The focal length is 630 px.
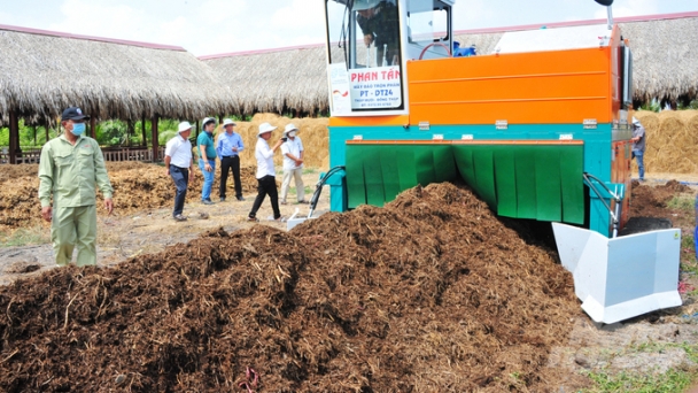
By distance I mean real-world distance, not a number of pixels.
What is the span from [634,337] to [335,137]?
157 inches

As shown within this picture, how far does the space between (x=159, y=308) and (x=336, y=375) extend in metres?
1.06

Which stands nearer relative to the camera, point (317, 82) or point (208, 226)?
point (208, 226)

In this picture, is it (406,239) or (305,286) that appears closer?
(305,286)

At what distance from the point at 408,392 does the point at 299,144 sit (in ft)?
29.6

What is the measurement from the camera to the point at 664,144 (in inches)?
755

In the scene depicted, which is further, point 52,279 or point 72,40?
point 72,40

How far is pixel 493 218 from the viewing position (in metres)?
6.78

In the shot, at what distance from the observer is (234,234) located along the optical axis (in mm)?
4598

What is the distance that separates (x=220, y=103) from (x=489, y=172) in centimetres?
2043

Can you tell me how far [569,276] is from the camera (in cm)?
610

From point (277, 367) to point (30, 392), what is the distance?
120 cm

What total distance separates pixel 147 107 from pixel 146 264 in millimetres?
19546

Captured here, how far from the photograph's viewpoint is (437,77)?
6926 mm

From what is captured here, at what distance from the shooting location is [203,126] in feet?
41.3

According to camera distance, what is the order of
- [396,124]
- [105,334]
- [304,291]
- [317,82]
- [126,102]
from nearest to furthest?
[105,334], [304,291], [396,124], [126,102], [317,82]

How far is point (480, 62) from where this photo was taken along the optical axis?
6672mm

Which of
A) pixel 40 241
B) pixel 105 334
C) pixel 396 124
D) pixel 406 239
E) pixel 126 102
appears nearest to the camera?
pixel 105 334

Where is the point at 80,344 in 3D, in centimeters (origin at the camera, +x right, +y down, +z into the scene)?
(-136, 75, 321)

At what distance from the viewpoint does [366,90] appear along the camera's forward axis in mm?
7449

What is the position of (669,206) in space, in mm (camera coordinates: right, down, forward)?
(5834, 177, 11508)

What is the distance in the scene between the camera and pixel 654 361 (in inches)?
178

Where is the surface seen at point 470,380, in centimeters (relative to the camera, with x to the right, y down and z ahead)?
(77, 118, 404)
